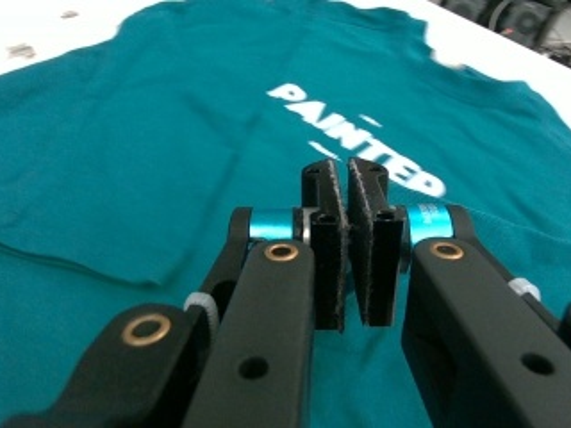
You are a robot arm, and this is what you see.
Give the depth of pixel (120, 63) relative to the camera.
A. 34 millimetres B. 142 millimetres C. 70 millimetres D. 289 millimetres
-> D. 289 millimetres
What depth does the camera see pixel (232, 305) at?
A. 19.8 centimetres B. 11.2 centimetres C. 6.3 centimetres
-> C. 6.3 centimetres
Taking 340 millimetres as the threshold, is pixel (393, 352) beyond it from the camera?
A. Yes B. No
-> B. No
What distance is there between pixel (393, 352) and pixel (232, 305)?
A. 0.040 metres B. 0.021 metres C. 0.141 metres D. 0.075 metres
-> C. 0.141 metres
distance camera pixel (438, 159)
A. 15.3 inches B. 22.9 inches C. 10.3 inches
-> C. 10.3 inches
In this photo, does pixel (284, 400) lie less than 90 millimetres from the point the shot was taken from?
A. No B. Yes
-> B. Yes
